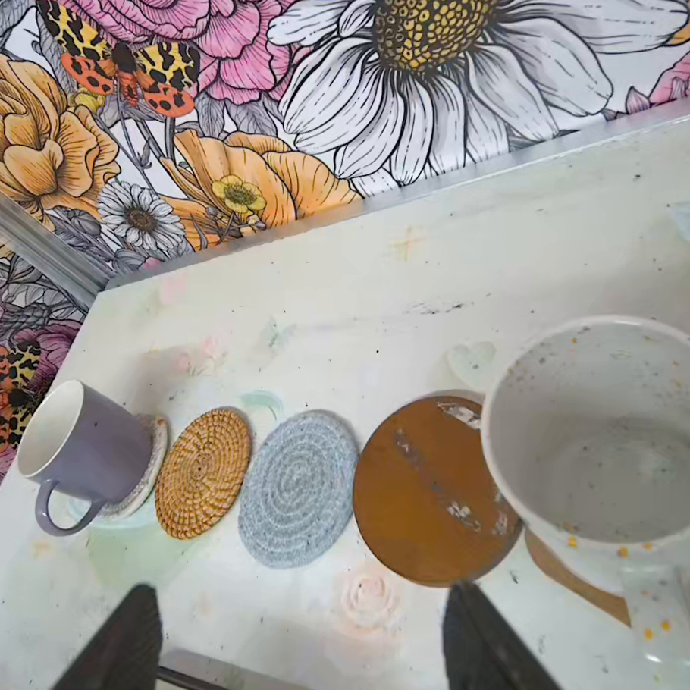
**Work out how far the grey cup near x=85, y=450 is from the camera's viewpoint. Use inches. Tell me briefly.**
Seen from the camera, the grey cup near x=85, y=450 lies at a depth of 17.2 inches.

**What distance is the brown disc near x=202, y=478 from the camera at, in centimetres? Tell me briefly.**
Relative to the camera, the brown disc near x=202, y=478 sits at a depth of 44.0 centimetres.

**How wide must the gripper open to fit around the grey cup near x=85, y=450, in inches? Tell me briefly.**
For the grey cup near x=85, y=450, the width is 4.4 inches.

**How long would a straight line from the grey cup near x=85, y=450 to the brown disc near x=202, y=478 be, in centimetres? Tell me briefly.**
Between the grey cup near x=85, y=450 and the brown disc near x=202, y=478, the distance is 10.2 centimetres.

